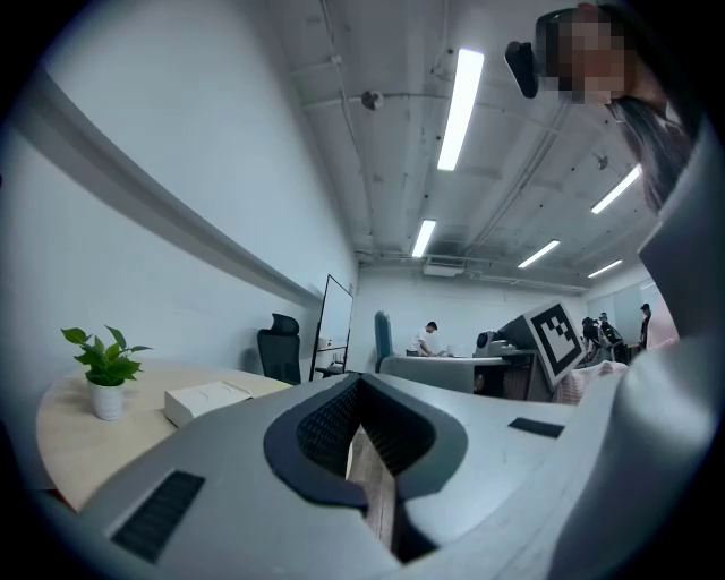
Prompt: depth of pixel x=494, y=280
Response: Roughly 4.1 m

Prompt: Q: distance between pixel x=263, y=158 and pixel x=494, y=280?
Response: Roughly 5.5 m

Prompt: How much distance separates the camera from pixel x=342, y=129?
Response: Roughly 1.6 m

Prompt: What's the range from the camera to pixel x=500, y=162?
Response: Roughly 1.7 m

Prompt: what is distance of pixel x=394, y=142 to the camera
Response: Roughly 1.8 m

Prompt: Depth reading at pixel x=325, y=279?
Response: Roughly 2.4 m

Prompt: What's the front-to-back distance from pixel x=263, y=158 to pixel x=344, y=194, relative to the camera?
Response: Roughly 1.6 m

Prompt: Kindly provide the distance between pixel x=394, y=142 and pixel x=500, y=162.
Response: Roughly 1.5 m

